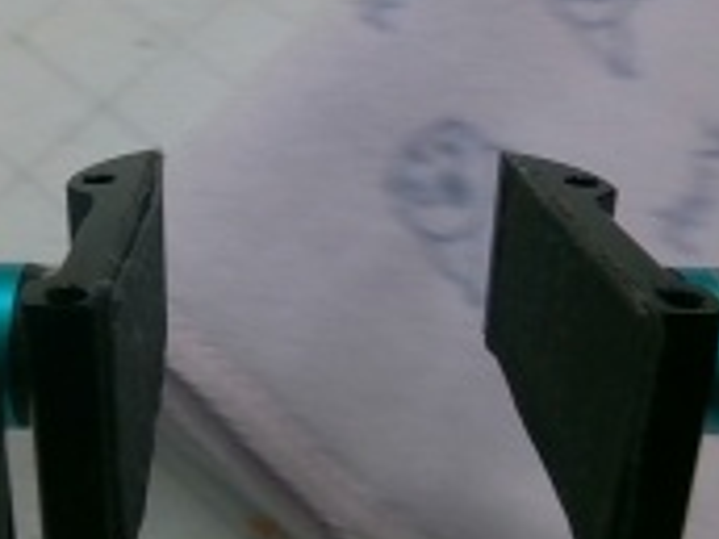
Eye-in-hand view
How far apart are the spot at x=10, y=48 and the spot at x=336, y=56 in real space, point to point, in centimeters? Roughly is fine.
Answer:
Roughly 6 centimeters.
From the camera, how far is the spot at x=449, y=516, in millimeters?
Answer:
Close to 139 millimeters.
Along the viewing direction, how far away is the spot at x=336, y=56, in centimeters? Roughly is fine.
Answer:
Roughly 17 centimeters.
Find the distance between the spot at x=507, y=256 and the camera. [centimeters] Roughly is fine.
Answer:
Estimated at 11 centimeters.
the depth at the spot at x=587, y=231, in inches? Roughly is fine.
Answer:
Close to 4 inches.
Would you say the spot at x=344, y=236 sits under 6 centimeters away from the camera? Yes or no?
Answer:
No
